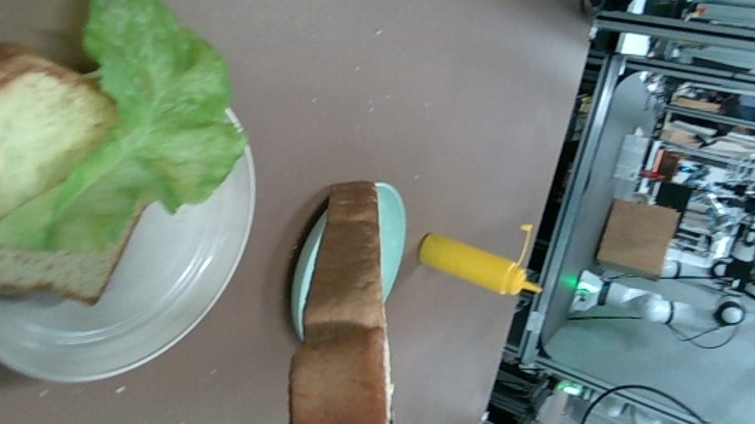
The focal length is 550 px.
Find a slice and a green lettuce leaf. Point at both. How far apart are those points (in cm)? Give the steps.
Slice: at (339, 366), depth ≈ 10.2 cm
Green lettuce leaf: at (175, 145), depth ≈ 31.5 cm
Difference across the image ≈ 13.5 cm
Depth difference = 31.5 − 10.2 = 21.3 cm
Total distance = √(difference across the image² + depth difference²) = √(13.5² + 21.3²) = 25.2 cm
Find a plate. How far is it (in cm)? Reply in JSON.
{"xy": [181, 256], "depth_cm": 40.0}
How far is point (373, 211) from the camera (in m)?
0.157
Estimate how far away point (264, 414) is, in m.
0.576
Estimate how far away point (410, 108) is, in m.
0.653
